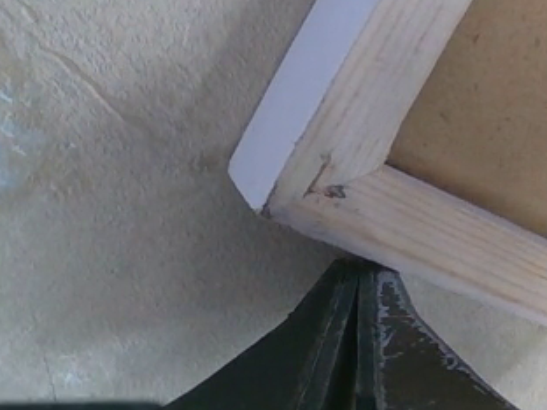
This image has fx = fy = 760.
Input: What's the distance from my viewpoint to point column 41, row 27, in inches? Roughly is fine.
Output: Around 5 in.
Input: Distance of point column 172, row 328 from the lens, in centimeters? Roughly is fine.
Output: Around 15 cm.
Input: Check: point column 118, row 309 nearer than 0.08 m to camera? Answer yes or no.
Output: No.
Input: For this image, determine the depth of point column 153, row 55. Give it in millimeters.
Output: Around 123 mm.
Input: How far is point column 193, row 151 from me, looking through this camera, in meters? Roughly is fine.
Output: Around 0.13 m.
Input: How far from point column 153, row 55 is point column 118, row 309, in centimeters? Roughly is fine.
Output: Around 5 cm.
